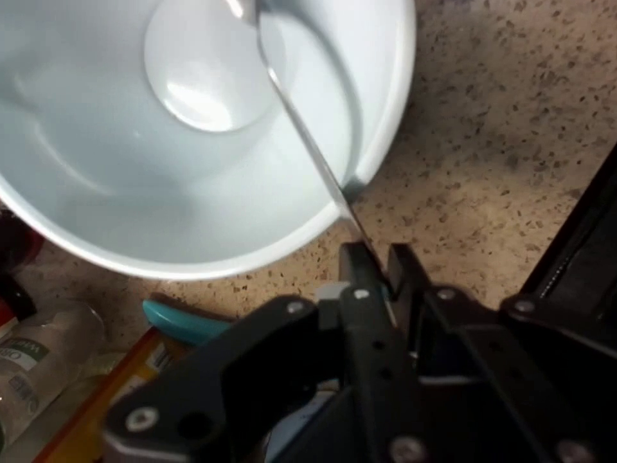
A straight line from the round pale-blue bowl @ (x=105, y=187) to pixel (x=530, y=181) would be two hundred thirteen millimetres long.
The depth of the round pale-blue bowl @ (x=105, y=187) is two hundred eighteen millimetres.
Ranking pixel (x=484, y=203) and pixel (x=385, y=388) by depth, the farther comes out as pixel (x=484, y=203).
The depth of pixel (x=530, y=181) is two hundred fifty millimetres.
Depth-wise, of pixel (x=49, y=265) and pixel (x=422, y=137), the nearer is pixel (x=422, y=137).
